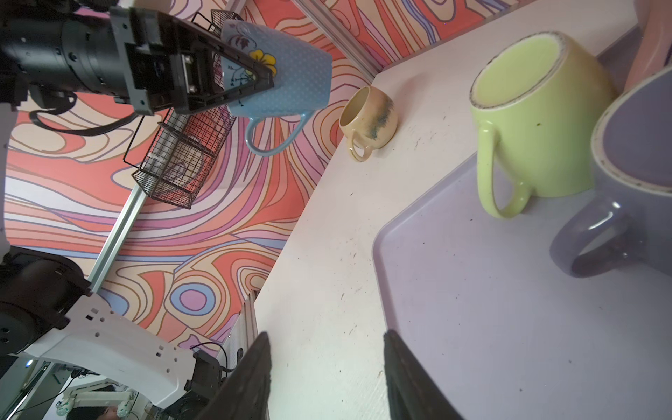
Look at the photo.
Q1. Which way along the image's horizontal axis does the pale-blue floral ceramic mug at [299, 64] need to go to meet the lilac tray at [530, 343]? Choose left or right.
A. right
B. left
A1. A

Q2. Horizontally, is the gripper to the left or right of the tan ceramic mug at [369, 118] in the frame?
A. left
B. right
A2. A

Q3. Can you tell me whether moving the gripper 12 cm forward would bring its fingertips beyond the pale-blue floral ceramic mug at [299, 64]?
A. No
B. Yes
A3. A

